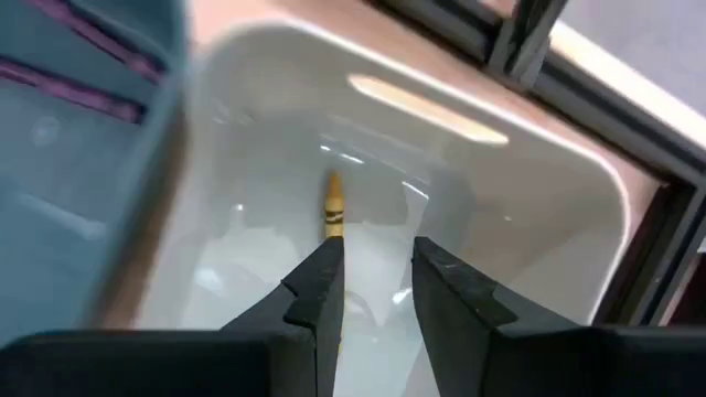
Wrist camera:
Q: Where does the yellow crayon at pixel x=332, y=206 sit laterally compared with the fingertips in cm? Reply in plain English.
A: 2.0 cm left or so.
Q: Estimate how much forward motion is left before the fingertips draw level with the yellow crayon at pixel x=332, y=206. Answer in cm. Reply in plain English.
A: Around 6.2 cm forward.
